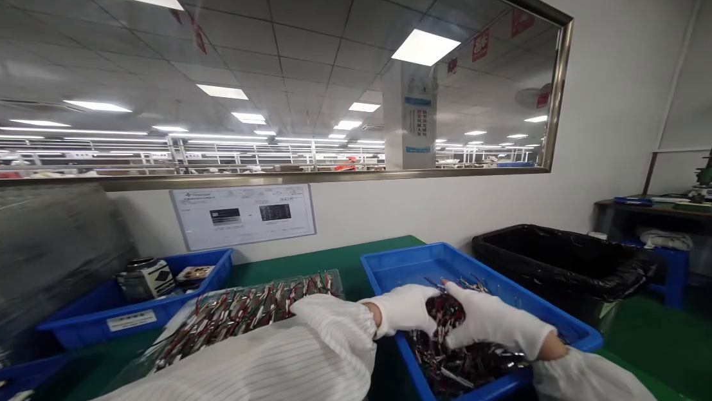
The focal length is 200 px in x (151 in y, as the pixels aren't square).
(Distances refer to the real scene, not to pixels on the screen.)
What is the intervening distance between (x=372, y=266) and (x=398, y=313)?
0.308m

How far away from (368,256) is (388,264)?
0.221 feet

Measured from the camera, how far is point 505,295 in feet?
1.091

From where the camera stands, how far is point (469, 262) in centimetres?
44.0

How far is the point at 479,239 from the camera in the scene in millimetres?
809

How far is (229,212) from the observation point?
0.640 meters

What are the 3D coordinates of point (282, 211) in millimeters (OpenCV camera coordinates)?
(-209, 40, 666)

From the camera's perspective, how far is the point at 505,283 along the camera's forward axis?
13.24 inches

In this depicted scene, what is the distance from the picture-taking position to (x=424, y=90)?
2.374 meters

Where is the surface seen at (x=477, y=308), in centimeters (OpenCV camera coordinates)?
(15.4, 18.3, 23.6)

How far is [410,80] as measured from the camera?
2228 mm

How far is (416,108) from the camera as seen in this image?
8.232 feet

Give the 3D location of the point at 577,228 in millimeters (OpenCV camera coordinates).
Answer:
(1563, 272, 1162)

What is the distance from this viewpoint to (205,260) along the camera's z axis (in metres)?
0.629

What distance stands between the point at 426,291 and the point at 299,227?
1.601 ft
